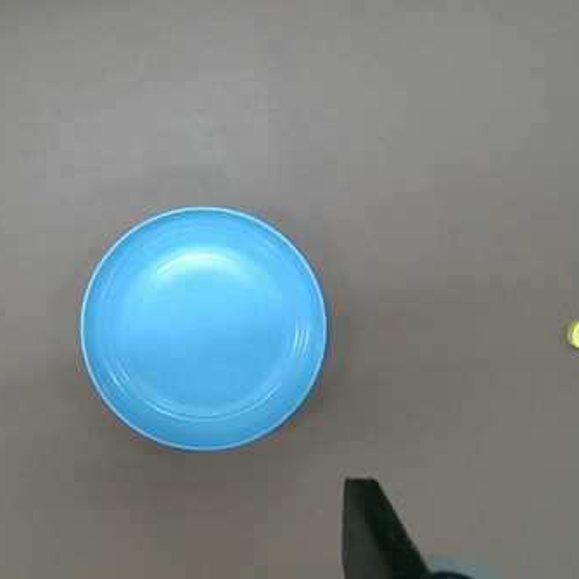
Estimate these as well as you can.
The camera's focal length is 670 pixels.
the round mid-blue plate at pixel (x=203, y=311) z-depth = 55.8 centimeters
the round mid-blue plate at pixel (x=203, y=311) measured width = 19.7 centimeters
